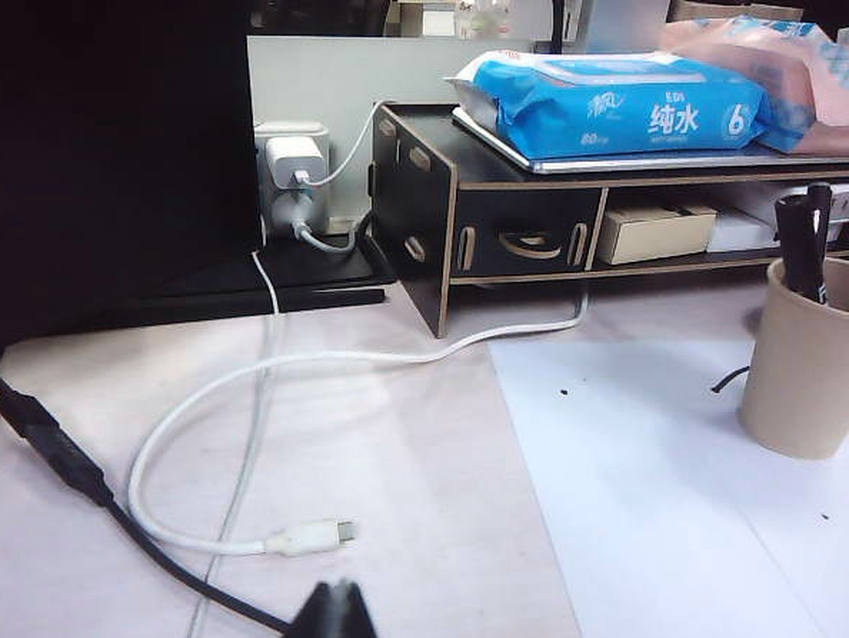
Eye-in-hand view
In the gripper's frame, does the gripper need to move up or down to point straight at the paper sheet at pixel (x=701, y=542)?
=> Down.
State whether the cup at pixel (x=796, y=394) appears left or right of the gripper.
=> Right.
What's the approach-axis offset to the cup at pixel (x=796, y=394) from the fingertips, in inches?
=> About 8.9 in.
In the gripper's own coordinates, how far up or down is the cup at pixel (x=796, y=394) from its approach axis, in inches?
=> Down 4.4 in.
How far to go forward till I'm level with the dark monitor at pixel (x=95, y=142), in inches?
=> About 10.8 in.
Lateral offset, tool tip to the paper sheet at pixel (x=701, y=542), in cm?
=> Right 14.6 cm.
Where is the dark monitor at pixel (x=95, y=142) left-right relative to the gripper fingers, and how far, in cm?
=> Left 15.0 cm.
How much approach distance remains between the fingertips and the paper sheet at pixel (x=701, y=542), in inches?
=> About 6.2 in.
